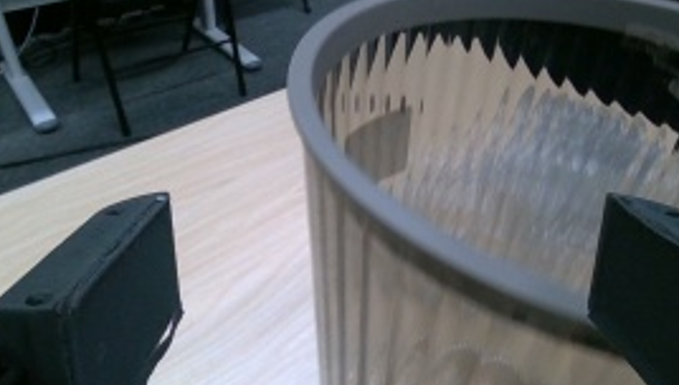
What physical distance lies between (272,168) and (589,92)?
0.356 m

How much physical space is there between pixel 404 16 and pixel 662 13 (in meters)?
0.120

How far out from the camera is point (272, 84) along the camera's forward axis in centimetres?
198.3

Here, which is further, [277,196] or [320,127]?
[277,196]

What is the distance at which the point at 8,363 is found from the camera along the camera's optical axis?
65mm

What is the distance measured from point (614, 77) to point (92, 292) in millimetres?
260

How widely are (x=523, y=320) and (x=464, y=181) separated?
0.161 metres

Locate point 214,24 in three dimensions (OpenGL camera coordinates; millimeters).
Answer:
(-511, 685, -2241)

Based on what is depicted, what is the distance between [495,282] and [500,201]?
0.171 metres

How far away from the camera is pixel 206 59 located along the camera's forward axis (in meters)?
2.110

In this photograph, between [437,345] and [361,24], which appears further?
[361,24]

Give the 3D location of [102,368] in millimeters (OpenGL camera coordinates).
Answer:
(-31, -23, -72)

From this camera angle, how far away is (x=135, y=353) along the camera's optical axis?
0.267 feet

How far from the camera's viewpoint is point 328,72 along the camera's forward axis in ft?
0.681

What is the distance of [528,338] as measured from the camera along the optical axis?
0.413 ft

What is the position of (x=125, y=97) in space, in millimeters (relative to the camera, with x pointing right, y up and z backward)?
(-732, 325, -1878)

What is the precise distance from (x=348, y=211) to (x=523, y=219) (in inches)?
6.80

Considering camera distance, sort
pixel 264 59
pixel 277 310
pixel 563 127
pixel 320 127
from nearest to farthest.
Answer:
pixel 320 127
pixel 563 127
pixel 277 310
pixel 264 59

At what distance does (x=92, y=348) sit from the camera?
0.069 metres

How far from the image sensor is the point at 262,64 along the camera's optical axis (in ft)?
6.848

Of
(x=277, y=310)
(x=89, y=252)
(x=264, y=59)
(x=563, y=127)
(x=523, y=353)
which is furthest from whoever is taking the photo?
(x=264, y=59)

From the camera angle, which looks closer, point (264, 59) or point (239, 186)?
point (239, 186)

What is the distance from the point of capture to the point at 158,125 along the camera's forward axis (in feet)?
5.753
